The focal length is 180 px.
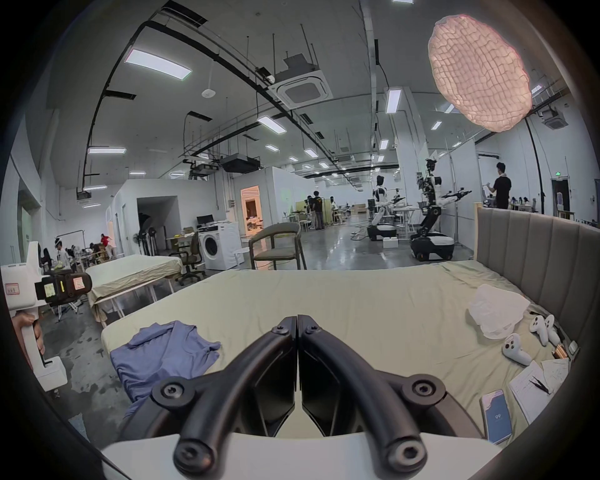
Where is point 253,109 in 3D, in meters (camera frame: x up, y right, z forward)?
(5.024, -1.812, 5.483)

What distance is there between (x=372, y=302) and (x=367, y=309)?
58 mm

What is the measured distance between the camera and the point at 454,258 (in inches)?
79.26

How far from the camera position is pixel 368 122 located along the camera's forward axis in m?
6.441

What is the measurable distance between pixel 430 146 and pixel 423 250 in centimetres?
730.9

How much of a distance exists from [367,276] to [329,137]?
8.947 meters

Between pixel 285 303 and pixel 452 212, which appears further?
pixel 452 212

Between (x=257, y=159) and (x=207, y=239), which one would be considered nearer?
(x=207, y=239)

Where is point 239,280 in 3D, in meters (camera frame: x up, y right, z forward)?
(-0.281, -0.426, 1.184)

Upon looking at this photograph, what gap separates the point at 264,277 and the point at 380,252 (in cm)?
260.6

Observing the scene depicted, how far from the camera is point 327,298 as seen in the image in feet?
2.608

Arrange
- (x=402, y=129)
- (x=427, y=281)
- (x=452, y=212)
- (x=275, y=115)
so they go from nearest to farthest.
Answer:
1. (x=427, y=281)
2. (x=452, y=212)
3. (x=275, y=115)
4. (x=402, y=129)

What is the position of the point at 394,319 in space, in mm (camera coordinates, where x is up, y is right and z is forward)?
(-289, 343, 548)

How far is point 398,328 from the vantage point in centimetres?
49.3

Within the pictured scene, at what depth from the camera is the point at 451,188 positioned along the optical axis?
2559 mm

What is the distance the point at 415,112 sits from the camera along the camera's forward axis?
4.285 m

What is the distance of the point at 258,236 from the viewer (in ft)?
7.168

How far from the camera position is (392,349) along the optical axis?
41.1 centimetres

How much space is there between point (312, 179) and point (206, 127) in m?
5.704

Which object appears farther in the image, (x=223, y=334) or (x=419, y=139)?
(x=419, y=139)

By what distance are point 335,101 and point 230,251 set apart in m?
6.556

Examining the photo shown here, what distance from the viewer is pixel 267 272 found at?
129.3 cm

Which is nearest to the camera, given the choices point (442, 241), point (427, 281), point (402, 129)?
point (427, 281)
